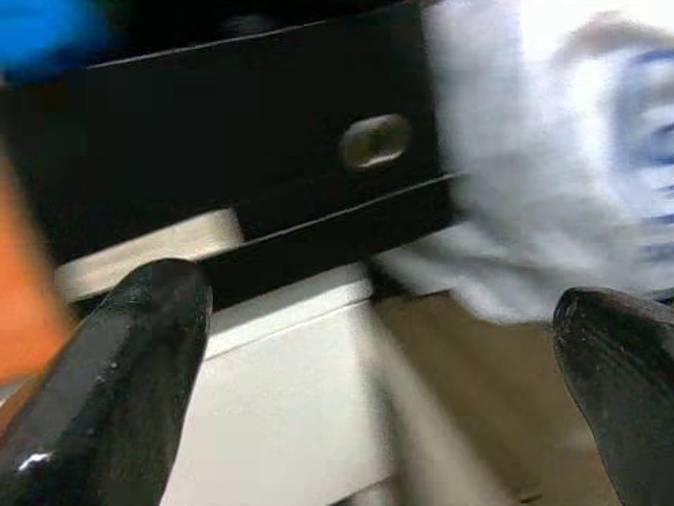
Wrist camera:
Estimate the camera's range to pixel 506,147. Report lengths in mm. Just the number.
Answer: 330
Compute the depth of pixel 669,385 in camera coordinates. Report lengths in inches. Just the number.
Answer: 2.6
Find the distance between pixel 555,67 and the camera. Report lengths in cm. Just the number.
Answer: 32.2
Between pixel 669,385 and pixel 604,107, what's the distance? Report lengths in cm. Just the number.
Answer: 29.4
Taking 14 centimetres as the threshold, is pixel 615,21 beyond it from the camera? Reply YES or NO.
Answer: YES
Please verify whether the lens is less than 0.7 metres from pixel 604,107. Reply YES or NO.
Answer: YES
